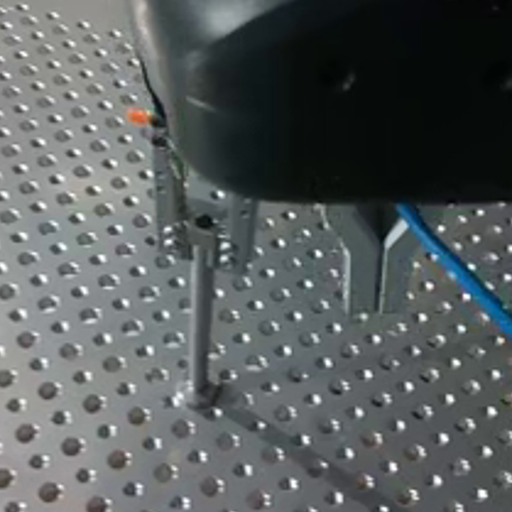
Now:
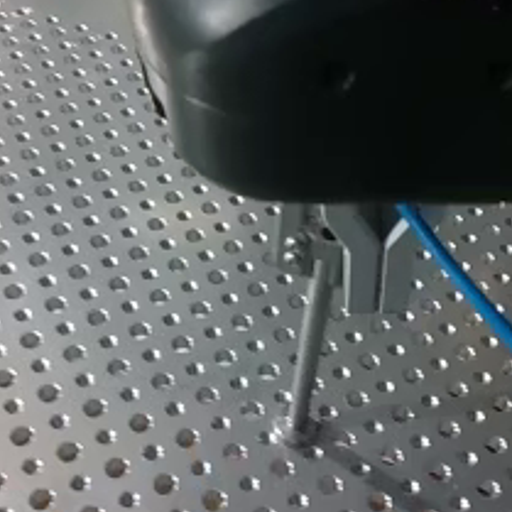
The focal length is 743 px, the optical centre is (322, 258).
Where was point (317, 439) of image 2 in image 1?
[217, 401]
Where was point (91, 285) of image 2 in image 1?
[1, 260]
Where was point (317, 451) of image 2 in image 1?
[216, 412]
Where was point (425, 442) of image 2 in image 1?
[316, 399]
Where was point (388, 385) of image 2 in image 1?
[285, 349]
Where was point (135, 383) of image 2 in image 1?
[44, 354]
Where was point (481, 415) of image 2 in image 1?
[369, 373]
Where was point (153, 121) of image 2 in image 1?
[62, 94]
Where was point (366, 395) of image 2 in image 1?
[264, 359]
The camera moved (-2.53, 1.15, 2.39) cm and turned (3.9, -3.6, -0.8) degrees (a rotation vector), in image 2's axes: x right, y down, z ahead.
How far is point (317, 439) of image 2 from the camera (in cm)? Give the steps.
In image 1: (217, 401)
Lens distortion: small
With the camera's turn undone = (217, 401) rotated by (-3.9, 3.6, 0.8) degrees = (261, 452)
Shift in x = 261 − 317 = -56 px
Pixels from centre = 261 − 322 = -61 px
Depth = (focal length × move right − pixels from centre × move ahead) / shift = (743 × (-2.53) − (-61) × 2.39) / (-56) = (-1879.79 − (-145.79)) / (-56) = -1734 / (-56) = 31.0 cm
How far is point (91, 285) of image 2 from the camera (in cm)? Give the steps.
In image 1: (1, 260)
Lens distortion: small
With the camera's turn undone = (1, 260) rotated by (-3.9, 3.6, 0.8) degrees = (54, 306)
Shift in x = 54 − 91 = -37 px
Pixels from centre = 54 − 322 = -268 px
Depth = (focal length × move right − pixels from centre × move ahead) / shift = (743 × (-2.53) − (-268) × 2.39) / (-37) = (-1879.79 − (-640.52)) / (-37) = -1239.27 / (-37) = 33.5 cm
